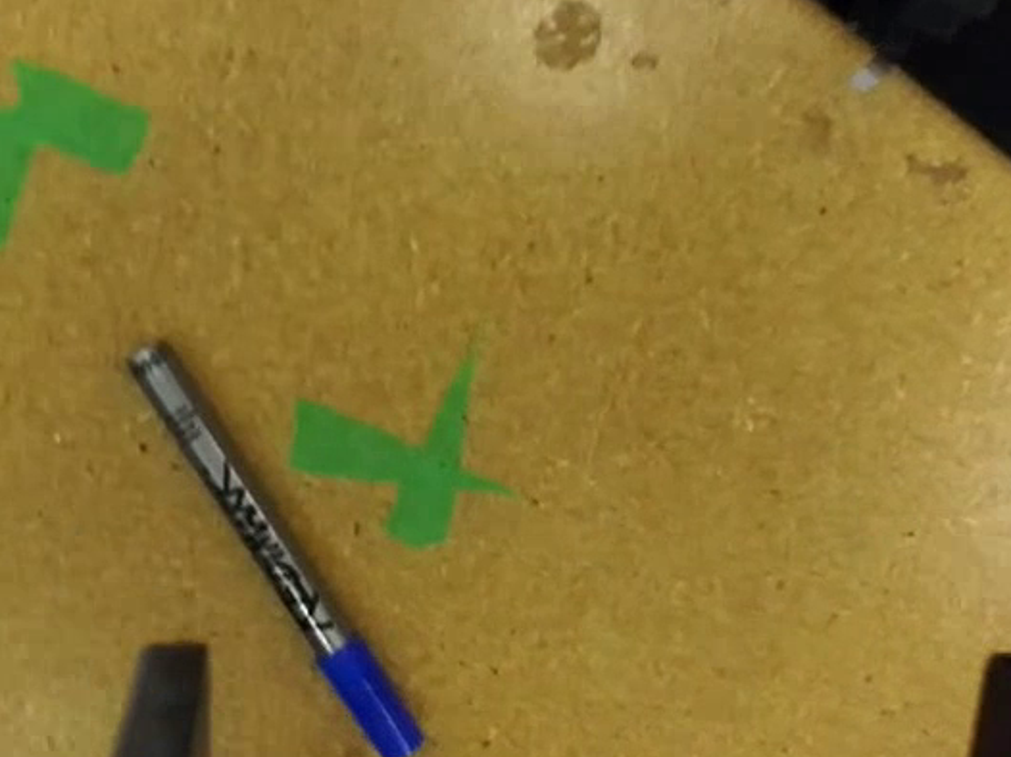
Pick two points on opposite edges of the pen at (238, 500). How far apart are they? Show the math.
Physical span: about 16.1 cm
Opposite edges: (138, 350), (408, 756)
Apparent span = sqrt((408 - 138)^2 + (756 - 350)^2) = 488 px
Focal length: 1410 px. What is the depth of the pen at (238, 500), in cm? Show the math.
Depth = focal length * physical span / apparent span = 1410 * 16.1 / 488 = 46.5 cm
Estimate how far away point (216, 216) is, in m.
0.444
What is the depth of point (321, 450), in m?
0.462
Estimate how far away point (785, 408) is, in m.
0.451
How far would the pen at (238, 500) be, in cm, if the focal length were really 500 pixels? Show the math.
Depth = focal length * physical span / apparent span = 500 * 16.1 / 488 = 16.5 cm
